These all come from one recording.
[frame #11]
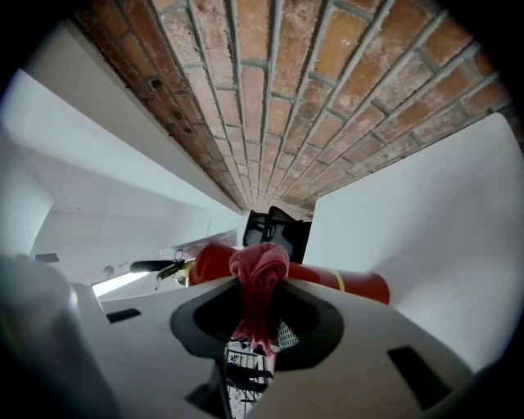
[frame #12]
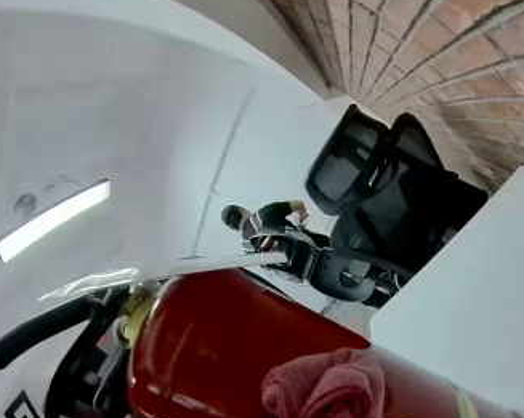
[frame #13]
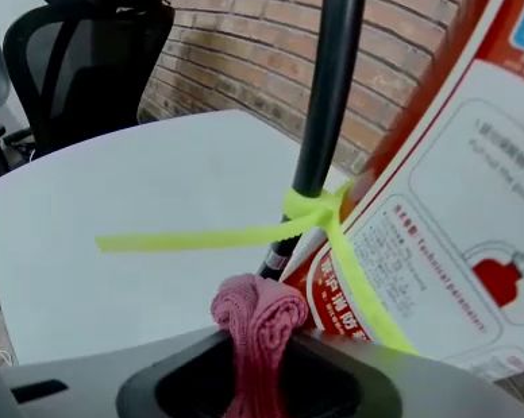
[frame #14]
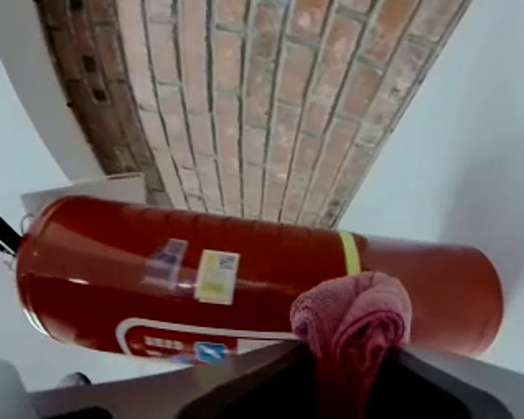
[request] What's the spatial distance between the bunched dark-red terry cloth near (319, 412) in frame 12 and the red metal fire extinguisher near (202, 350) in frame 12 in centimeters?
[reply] About 6.6 centimeters
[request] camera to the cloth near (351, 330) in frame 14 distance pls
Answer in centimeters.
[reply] About 8.3 centimeters
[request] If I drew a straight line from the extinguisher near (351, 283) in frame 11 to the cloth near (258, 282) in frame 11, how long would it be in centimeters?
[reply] About 20.7 centimeters
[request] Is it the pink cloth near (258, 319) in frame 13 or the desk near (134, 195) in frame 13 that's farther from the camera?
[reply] The desk
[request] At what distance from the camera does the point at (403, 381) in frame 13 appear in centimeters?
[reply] About 4.3 centimeters
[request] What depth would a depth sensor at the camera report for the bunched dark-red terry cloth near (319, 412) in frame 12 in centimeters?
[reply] About 6.9 centimeters
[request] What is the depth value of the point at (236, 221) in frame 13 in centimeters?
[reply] About 26.8 centimeters
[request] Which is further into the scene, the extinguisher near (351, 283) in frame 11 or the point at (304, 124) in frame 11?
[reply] The point at (304, 124) in frame 11
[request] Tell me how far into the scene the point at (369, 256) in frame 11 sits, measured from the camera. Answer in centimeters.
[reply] About 26.5 centimeters
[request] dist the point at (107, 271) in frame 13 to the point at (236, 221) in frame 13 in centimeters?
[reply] About 16.3 centimeters
